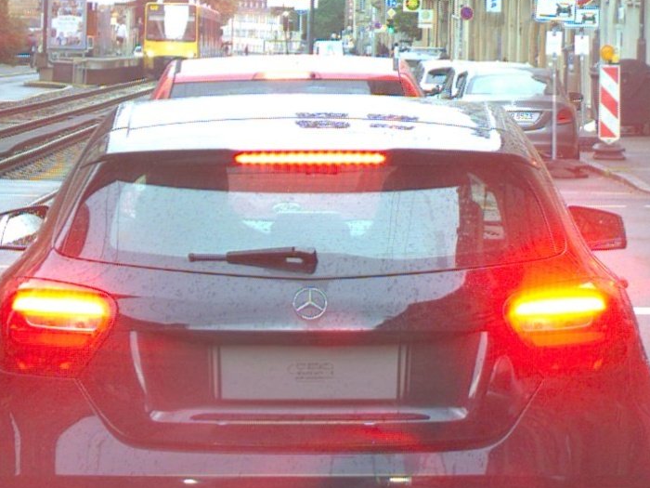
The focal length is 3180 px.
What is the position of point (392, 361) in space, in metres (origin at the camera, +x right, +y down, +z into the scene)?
(0.16, 0.28, 7.58)

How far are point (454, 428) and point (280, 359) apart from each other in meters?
0.44

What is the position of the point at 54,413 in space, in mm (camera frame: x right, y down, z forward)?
(-649, 402, 7669)

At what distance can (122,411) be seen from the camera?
25.0 feet

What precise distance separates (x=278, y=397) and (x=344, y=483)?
0.84ft

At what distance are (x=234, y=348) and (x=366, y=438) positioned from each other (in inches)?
15.0

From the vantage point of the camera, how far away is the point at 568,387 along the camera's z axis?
7653mm

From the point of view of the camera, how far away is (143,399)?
7627mm

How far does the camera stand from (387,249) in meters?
7.53

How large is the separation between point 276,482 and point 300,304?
1.39ft

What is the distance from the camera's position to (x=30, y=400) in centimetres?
767

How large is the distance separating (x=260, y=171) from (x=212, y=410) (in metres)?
0.59

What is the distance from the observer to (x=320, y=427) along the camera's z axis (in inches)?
299

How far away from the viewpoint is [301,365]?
758cm

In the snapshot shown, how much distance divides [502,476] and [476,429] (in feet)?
0.41

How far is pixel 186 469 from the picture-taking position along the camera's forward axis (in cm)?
758

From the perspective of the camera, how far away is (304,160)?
25.2ft

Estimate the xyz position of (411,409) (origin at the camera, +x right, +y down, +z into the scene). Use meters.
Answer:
(0.21, 0.39, 7.60)
